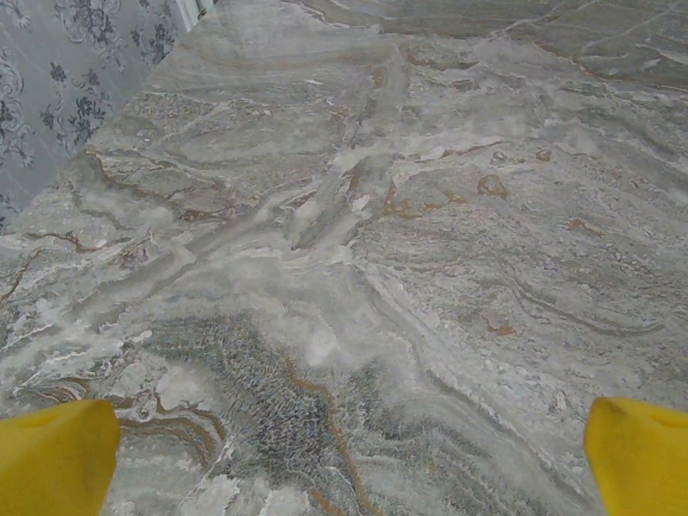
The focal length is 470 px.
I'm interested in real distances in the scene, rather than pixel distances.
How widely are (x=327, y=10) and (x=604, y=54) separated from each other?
200 mm

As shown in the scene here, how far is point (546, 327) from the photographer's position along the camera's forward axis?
0.17 meters

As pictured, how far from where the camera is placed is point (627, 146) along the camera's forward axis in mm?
222

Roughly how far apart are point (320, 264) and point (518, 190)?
9.7 centimetres

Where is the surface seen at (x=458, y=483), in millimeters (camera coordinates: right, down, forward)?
(34, 68, 140)

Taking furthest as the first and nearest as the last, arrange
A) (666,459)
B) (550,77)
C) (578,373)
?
(550,77) → (578,373) → (666,459)

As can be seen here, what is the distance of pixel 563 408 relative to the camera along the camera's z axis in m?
0.15

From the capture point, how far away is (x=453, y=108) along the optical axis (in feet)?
0.84

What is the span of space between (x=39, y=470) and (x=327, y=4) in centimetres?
37.3

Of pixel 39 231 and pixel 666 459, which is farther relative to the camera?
pixel 39 231

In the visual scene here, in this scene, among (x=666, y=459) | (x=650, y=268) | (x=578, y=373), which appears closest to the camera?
(x=666, y=459)

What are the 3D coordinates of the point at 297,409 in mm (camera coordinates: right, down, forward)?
(-16, 52, 160)

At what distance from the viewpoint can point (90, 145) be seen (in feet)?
0.90

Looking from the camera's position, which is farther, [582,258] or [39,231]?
[39,231]

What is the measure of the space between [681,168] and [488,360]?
136 millimetres

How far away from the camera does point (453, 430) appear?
150mm

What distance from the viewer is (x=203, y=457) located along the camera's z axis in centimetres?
15.3

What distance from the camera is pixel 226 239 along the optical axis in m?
0.21

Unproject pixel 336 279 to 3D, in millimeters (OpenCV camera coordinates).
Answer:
(-3, 9, 193)

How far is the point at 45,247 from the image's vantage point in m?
0.23

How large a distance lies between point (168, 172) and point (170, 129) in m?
0.04

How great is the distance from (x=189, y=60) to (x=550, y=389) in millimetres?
313

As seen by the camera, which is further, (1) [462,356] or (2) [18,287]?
(2) [18,287]
